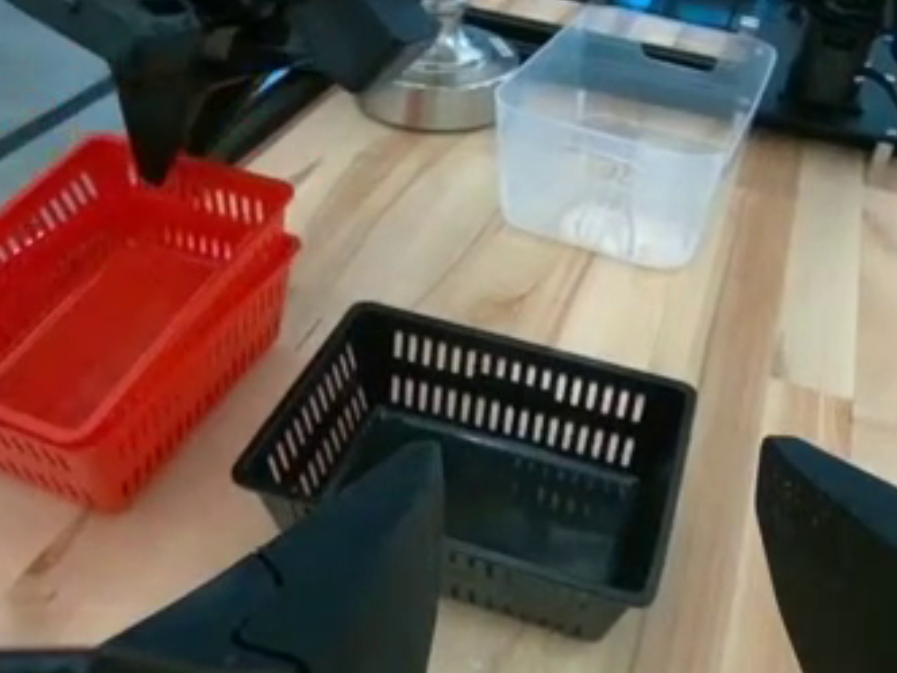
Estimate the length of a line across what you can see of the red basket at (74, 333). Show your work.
True size ≈ 13.1 cm
Edge pixels: (0, 211), (211, 404)
Size in pixels = √((211 − 0)² + (404 − 211)²) = 286 px
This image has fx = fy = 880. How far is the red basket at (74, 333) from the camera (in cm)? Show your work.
Distance = focal length × true size ÷ size in pixels = 880 × 13.1 ÷ 286 = 40.3 cm
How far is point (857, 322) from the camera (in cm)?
50.5
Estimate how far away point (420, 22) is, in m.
0.357
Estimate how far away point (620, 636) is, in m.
0.338
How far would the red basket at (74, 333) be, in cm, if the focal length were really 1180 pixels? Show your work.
Distance = focal length × true size ÷ size in pixels = 1180 × 13.1 ÷ 286 = 54.0 cm
